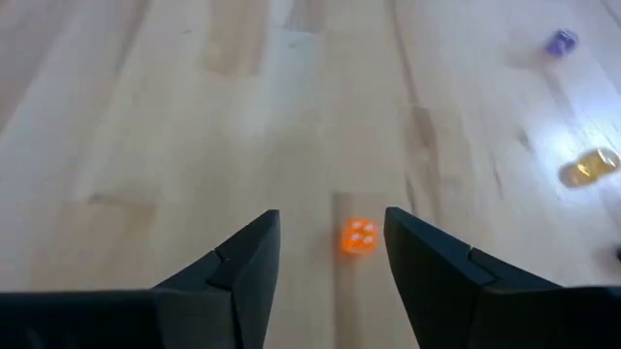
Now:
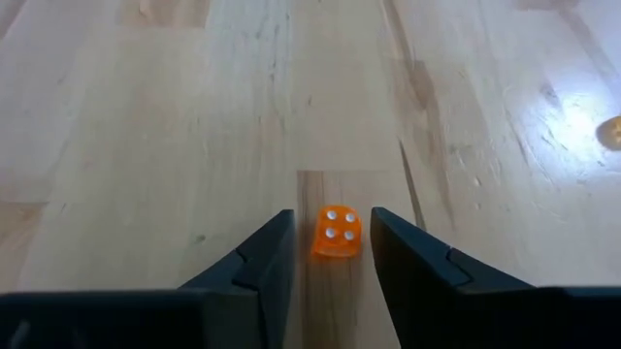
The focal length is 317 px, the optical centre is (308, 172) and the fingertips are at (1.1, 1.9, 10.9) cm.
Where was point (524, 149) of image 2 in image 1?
[500, 184]
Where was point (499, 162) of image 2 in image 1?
[480, 193]
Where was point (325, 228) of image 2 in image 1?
[350, 235]
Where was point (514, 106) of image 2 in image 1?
[496, 148]
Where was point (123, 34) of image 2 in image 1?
[201, 79]
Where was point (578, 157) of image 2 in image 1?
[542, 192]
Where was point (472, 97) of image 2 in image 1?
[463, 140]
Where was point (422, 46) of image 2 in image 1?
[428, 96]
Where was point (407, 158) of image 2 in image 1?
[411, 186]
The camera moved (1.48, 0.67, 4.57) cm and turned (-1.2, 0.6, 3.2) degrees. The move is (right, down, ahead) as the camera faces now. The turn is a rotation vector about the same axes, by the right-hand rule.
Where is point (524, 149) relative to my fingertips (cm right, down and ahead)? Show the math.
Same point in image 1: (500, 184)
Lens distortion: small
With the camera's turn undone = (500, 184) rotated by (1.2, -0.6, -3.2) degrees = (496, 167)
Parallax in x = 496 - 524 = -28 px
Pixels from centre = 496 - 308 = 188 px
Depth = (focal length * move right - pixels from centre * move ahead) / parallax = (317 * 1.48 - 188 * 4.57) / (-28) = (469.16 - 859.16) / (-28) = -390 / (-28) = 13.9 cm
Right of the camera = (x - centre x) * depth / focal length = (524 - 308) * 13.9 / 317 = 9.5 cm
Down from the camera = (y - centre y) * depth / focal length = (149 - 172) * 13.9 / 317 = -1.0 cm
From the fingertips = (right, down, depth) - fingertips = (9.5, -1.0, 13.9) - (1.1, 1.9, 10.9) = (8.4, -2.9, 3.0) cm
If I closed now, would that point be between the fingertips? no
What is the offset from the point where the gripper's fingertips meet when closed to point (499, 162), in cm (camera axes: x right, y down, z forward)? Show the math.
Same point in image 1: (480, 193)
Lens distortion: small
With the camera's turn undone = (480, 193) rotated by (1.2, -0.6, -3.2) degrees = (476, 177)
Parallax in x = 476 - 499 = -23 px
Pixels from centre = 476 - 308 = 168 px
Depth = (focal length * move right - pixels from centre * move ahead) / parallax = (317 * 1.48 - 168 * 4.57) / (-23) = (469.16 - 767.76) / (-23) = -298.6 / (-23) = 13.0 cm
Right of the camera = (x - centre x) * depth / focal length = (499 - 308) * 13.0 / 317 = 7.8 cm
Down from the camera = (y - centre y) * depth / focal length = (162 - 172) * 13.0 / 317 = -0.4 cm
From the fingertips = (right, down, depth) - fingertips = (7.8, -0.4, 13.0) - (1.1, 1.9, 10.9) = (6.7, -2.3, 2.1) cm
If I closed now, would that point be between the fingertips? no
